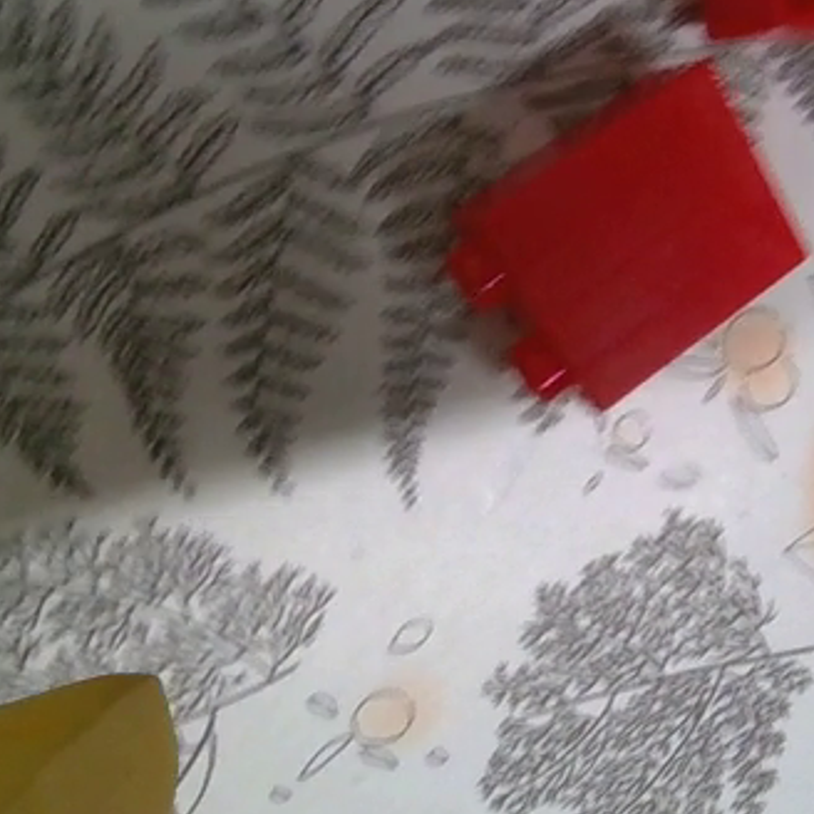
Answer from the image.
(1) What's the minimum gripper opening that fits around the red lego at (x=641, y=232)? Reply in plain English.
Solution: I'd put it at 3.8 cm.
